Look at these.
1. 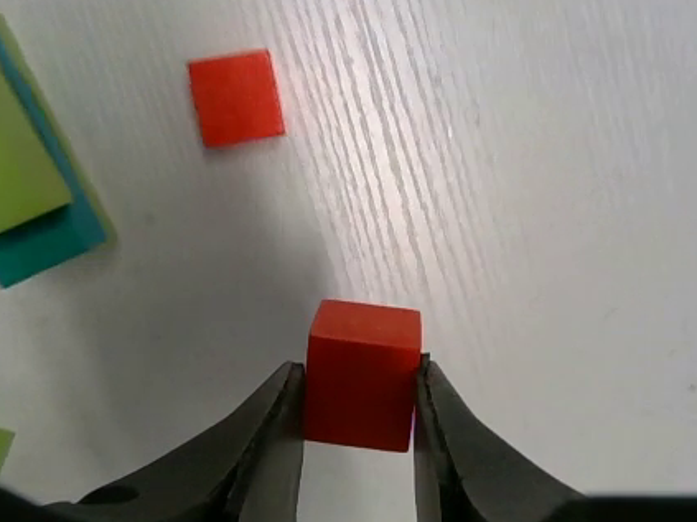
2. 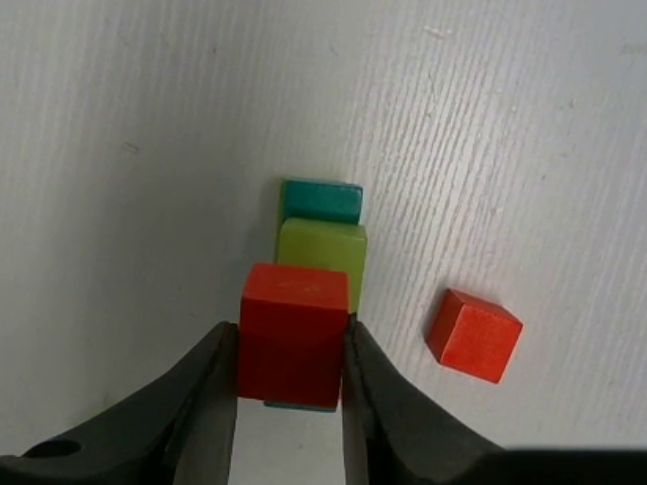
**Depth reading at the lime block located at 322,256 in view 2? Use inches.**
7.0 inches

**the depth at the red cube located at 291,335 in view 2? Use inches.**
5.5 inches

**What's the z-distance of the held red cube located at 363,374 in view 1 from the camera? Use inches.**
5.5 inches

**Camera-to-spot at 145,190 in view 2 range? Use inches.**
9.5 inches

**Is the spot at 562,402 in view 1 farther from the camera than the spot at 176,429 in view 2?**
yep

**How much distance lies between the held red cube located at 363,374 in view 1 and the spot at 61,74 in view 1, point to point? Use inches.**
5.7 inches

